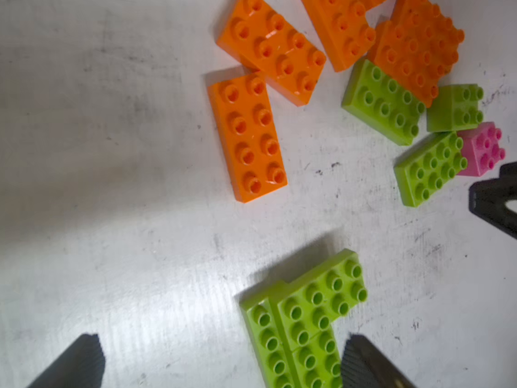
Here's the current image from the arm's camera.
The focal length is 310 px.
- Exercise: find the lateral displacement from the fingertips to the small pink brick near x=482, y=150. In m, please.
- 0.202 meters right
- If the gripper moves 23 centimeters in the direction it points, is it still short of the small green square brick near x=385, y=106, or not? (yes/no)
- No
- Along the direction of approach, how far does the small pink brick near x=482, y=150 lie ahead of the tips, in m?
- 0.158 meters
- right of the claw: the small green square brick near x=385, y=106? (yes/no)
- Yes
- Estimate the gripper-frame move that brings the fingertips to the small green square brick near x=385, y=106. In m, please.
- 0.109 meters right, 0.035 meters up, 0.140 meters forward
